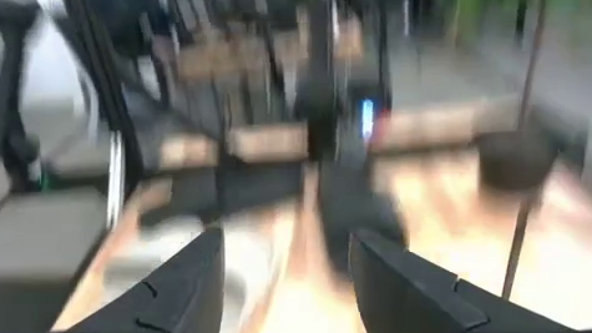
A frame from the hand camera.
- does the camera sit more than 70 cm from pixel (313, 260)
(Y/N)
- N
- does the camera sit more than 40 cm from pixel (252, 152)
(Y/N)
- Y
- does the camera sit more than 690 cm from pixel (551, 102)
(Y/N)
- N
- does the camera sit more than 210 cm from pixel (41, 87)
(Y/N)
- Y
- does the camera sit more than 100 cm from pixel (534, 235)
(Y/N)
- N
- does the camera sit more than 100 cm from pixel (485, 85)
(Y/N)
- Y
